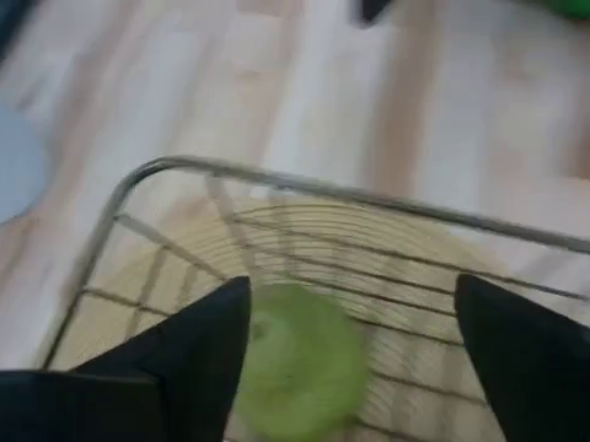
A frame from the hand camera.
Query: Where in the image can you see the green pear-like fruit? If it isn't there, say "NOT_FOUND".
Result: x=293, y=361
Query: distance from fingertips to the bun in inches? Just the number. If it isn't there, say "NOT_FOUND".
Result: NOT_FOUND
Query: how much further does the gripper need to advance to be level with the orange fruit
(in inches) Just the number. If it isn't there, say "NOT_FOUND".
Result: NOT_FOUND
